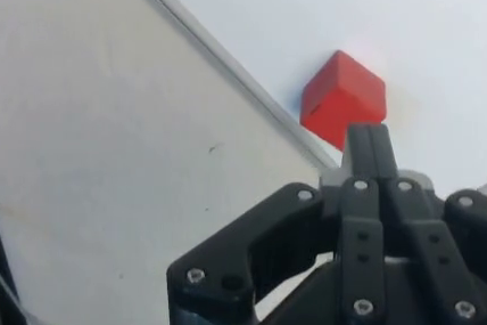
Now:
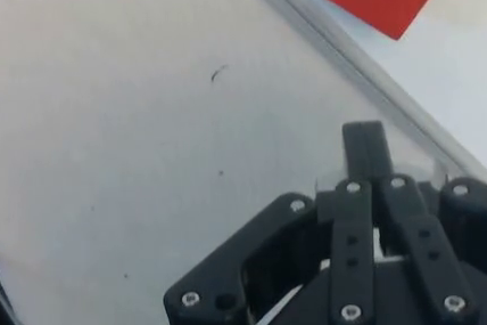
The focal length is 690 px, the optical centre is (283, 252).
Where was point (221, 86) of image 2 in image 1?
[219, 157]
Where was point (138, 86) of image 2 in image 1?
[158, 153]
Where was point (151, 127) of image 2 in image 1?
[163, 178]
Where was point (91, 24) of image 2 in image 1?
[131, 113]
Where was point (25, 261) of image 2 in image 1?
[41, 264]
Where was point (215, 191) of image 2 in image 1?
[203, 221]
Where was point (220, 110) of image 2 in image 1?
[216, 171]
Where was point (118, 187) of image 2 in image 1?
[130, 216]
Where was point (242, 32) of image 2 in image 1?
[240, 127]
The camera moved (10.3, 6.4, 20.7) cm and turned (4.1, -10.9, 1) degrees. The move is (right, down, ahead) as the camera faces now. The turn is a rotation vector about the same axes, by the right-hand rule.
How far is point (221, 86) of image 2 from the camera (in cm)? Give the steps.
Same point in image 1: (219, 157)
Lens distortion: small
Without the rotation = (219, 157) rotated by (-4.1, 10.9, -1) degrees = (349, 207)
Shift in x = 349 - 221 = 128 px
Pixels from centre = 349 - 283 = 66 px
Depth = (focal length * move right - pixels from centre * move ahead) / shift = (690 * 10.3 - 66 * 20.7) / 128 = (7107 - 1366.2) / 128 = 5740.8 / 128 = 44.9 cm
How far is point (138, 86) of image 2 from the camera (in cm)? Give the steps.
Same point in image 1: (158, 153)
Lens distortion: small
Without the rotation = (158, 153) rotated by (-4.1, 10.9, -1) degrees = (290, 205)
Shift in x = 290 - 138 = 152 px
Pixels from centre = 290 - 283 = 7 px
Depth = (focal length * move right - pixels from centre * move ahead) / shift = (690 * 10.3 - 7 * 20.7) / 152 = (7107 - 144.9) / 152 = 6962.1 / 152 = 45.8 cm
